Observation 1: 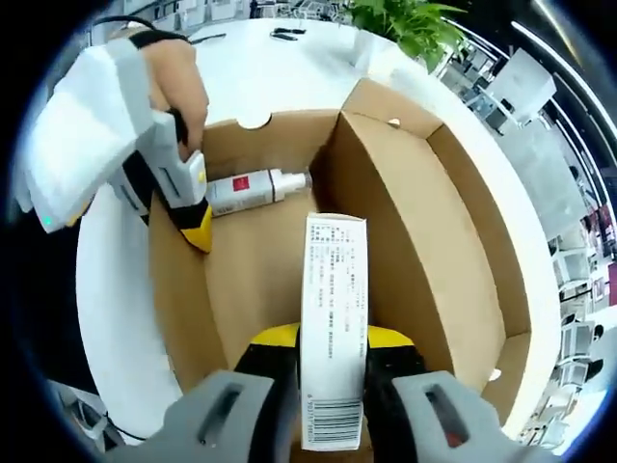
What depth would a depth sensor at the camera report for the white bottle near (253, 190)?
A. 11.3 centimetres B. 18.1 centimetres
B.
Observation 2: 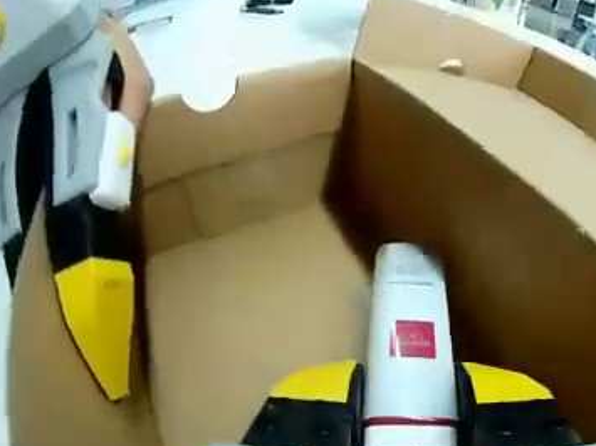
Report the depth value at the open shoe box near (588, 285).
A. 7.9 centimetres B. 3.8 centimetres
A.
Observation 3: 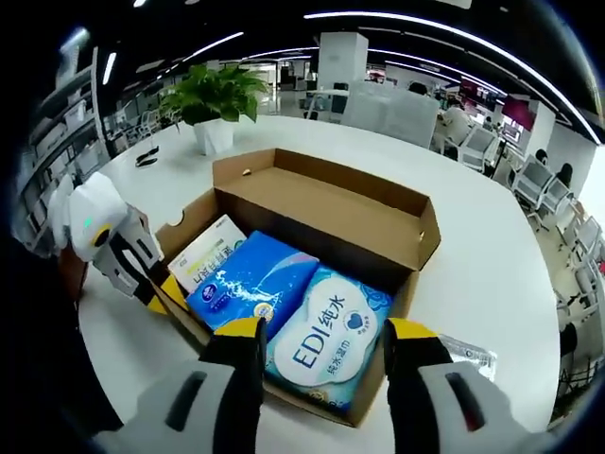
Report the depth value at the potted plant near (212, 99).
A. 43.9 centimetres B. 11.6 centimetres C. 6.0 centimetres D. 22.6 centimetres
A.
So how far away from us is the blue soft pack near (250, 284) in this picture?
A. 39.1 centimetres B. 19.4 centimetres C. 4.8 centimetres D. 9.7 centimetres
B.
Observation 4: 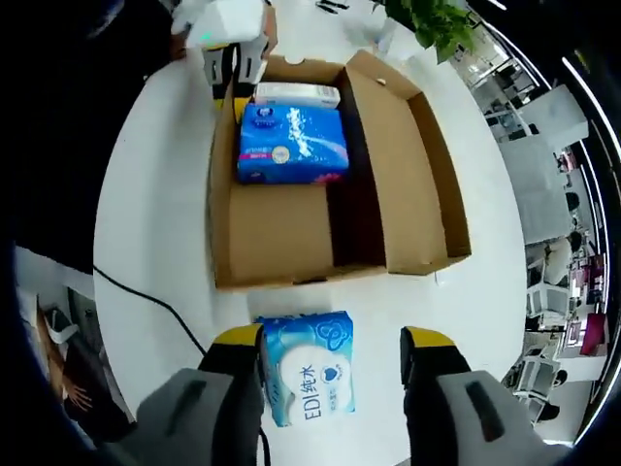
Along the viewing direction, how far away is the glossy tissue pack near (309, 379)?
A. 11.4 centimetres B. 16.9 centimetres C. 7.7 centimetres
B.
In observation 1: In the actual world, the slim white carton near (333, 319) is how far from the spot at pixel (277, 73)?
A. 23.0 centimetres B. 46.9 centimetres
B.
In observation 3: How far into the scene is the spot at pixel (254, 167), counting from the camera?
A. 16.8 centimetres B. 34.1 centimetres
B.
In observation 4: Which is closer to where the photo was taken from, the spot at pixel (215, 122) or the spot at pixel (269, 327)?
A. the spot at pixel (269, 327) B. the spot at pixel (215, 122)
A.
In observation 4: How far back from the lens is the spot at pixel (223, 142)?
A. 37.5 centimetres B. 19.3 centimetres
B.
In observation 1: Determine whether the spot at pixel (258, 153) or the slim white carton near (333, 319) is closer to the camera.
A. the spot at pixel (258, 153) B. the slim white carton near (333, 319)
B.
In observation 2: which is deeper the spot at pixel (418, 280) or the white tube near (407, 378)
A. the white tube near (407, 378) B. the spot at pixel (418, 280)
B.
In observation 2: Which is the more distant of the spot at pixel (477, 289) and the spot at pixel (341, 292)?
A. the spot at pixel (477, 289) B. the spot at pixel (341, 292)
B.
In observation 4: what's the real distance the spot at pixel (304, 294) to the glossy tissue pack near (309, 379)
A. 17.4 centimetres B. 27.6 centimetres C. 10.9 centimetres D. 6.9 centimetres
C.
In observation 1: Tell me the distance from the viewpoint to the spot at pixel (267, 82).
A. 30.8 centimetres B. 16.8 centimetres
A.
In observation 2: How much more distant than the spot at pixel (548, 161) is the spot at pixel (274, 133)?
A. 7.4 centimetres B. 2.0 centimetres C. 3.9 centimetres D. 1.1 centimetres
A.
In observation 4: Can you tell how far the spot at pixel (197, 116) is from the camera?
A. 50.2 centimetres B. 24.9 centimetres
B.
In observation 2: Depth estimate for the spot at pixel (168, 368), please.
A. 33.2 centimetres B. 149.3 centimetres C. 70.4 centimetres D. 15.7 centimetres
D.
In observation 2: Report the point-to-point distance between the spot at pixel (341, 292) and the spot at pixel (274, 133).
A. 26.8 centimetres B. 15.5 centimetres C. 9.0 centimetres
C.
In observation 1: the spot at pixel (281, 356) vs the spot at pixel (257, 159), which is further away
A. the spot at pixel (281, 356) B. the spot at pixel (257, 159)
B.
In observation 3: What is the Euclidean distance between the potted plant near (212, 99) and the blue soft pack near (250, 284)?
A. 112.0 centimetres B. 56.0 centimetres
B.
